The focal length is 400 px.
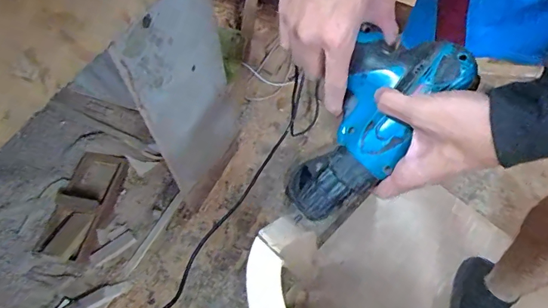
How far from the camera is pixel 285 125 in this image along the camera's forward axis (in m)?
1.06

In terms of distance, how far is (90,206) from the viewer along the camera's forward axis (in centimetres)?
89.1

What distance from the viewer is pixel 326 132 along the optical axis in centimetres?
102.2

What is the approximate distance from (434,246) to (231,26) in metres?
0.83

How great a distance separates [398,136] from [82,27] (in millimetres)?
323

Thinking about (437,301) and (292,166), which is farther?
(292,166)

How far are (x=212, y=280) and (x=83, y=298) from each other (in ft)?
0.84

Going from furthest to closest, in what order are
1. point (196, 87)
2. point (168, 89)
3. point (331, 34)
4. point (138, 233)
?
point (138, 233) > point (196, 87) > point (168, 89) > point (331, 34)

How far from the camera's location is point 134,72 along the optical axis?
53.2 cm

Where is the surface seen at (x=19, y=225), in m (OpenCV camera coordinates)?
(-0.553, 0.156, 0.878)

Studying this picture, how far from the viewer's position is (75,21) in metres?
0.40

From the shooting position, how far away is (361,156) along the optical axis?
330 mm

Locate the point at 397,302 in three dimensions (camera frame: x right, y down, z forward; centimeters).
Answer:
(24.9, 29.9, 81.4)

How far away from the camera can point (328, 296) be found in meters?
0.81

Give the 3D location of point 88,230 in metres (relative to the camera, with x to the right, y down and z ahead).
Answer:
(-0.400, 0.164, 0.870)

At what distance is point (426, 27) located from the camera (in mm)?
536

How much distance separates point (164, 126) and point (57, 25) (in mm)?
281

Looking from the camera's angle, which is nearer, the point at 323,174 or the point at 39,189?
the point at 323,174

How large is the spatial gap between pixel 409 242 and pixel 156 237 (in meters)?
0.56

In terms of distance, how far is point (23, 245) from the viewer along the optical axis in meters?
0.86

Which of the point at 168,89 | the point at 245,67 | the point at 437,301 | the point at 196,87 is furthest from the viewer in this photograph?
the point at 245,67

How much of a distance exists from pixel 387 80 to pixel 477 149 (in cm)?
9.2

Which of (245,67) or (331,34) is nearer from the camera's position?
(331,34)
